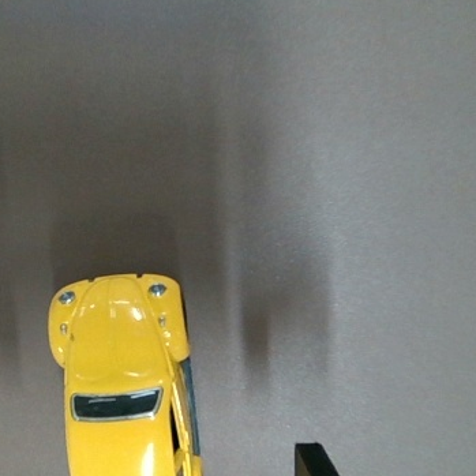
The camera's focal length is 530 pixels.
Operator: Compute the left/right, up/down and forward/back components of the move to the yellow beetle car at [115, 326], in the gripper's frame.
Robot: left by 9 millimetres, then up by 38 millimetres, then forward by 8 millimetres
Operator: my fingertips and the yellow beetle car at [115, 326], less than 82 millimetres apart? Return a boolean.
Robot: true
